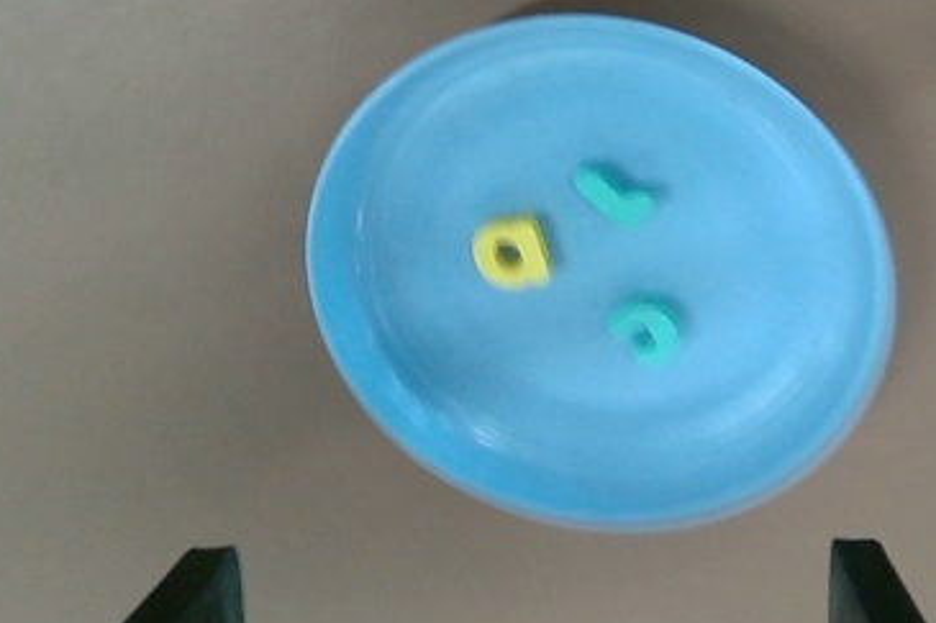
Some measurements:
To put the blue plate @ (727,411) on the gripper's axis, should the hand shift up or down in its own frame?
down
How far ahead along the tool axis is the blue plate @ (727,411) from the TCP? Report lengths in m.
0.205 m
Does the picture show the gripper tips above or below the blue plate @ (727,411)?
below
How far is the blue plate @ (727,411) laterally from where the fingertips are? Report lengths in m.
right 0.055 m
